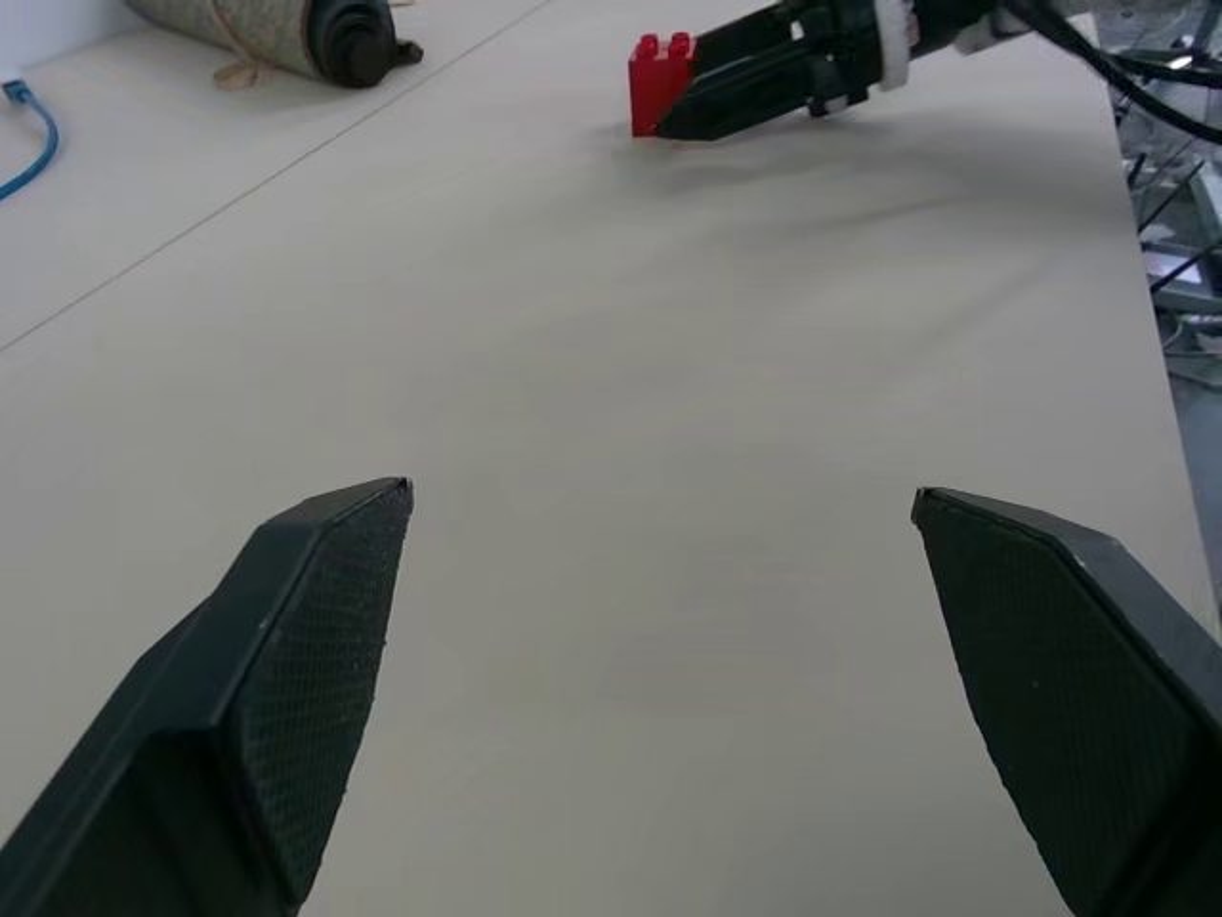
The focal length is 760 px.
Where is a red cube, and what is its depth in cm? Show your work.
Location: (661, 83)
Edges: (629, 85), (688, 85)
Size in pixels = 688 − 629 = 59 px
Real size ≈ 3.0 cm
Depth = focal length × real size ÷ size in pixels = 760 × 3.0 ÷ 59 = 38.6 cm
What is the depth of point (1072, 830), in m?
0.068
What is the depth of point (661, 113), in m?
0.374
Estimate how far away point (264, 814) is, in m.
0.061
